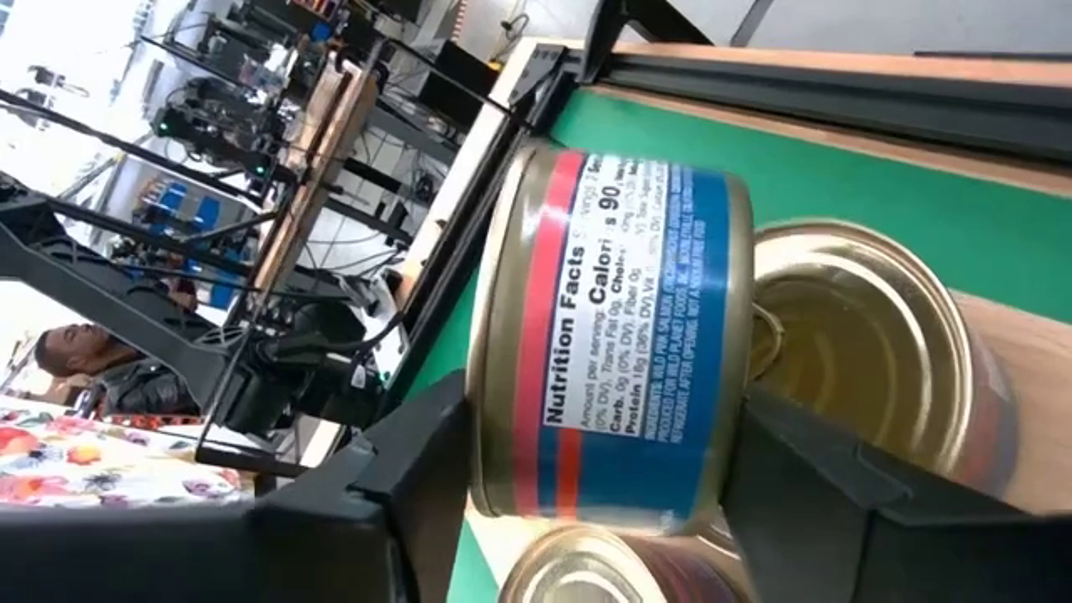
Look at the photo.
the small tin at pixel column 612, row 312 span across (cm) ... 4.4
